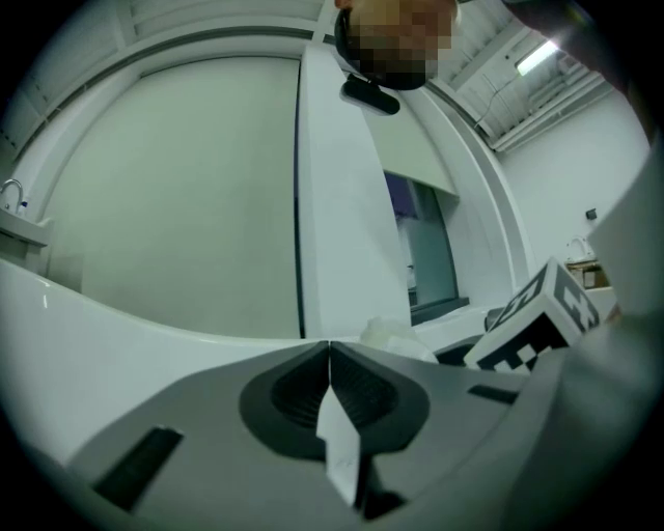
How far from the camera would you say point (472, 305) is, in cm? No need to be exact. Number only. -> 83
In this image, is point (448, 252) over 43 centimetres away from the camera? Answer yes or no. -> yes
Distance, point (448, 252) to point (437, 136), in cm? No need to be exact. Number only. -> 97
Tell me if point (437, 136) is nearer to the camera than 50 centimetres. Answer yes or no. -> no
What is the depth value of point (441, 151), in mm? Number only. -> 903
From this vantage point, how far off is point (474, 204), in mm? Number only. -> 802
